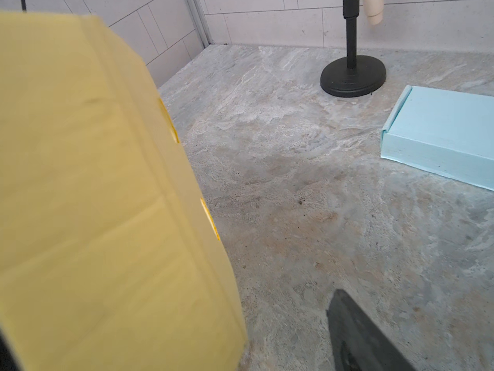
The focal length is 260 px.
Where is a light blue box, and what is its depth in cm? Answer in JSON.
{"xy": [483, 140], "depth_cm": 29.6}
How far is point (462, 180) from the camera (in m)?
0.31
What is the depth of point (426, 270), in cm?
26.6
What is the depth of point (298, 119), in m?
0.48
